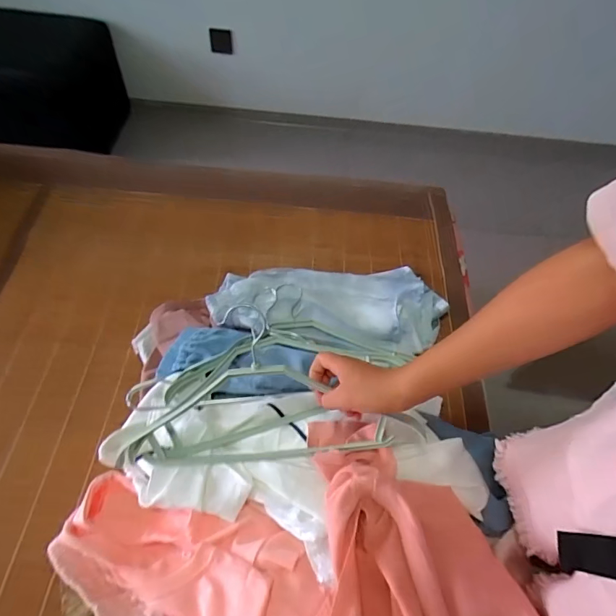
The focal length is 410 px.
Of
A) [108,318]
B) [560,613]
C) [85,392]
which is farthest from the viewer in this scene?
[108,318]

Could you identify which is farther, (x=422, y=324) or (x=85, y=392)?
(x=422, y=324)

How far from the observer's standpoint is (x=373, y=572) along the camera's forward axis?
478 millimetres

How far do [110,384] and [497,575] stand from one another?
0.617m

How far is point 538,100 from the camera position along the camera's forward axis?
1325 millimetres

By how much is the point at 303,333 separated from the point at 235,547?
312 mm

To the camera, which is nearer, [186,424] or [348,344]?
[186,424]

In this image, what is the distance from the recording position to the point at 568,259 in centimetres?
35.5

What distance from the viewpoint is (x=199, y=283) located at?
839 mm

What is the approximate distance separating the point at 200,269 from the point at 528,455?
0.635m

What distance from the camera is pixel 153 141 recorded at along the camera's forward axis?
1725 mm

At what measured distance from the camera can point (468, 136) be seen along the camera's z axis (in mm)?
1870

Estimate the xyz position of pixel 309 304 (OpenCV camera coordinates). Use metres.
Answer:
(0.002, -0.006, 0.714)

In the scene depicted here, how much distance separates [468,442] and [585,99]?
4.364ft

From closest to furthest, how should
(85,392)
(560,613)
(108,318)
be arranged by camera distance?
(560,613), (85,392), (108,318)

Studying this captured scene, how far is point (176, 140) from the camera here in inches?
69.15

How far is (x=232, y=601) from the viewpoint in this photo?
1.536 ft

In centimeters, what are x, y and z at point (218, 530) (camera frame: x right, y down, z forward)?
(-11.2, 27.9, 52.1)

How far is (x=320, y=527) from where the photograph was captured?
501 millimetres

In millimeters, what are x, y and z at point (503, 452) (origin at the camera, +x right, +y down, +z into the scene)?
(266, 197, 563)

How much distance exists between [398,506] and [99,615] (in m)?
0.356

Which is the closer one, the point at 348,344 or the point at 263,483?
the point at 263,483

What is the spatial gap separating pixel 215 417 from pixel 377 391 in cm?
25.4
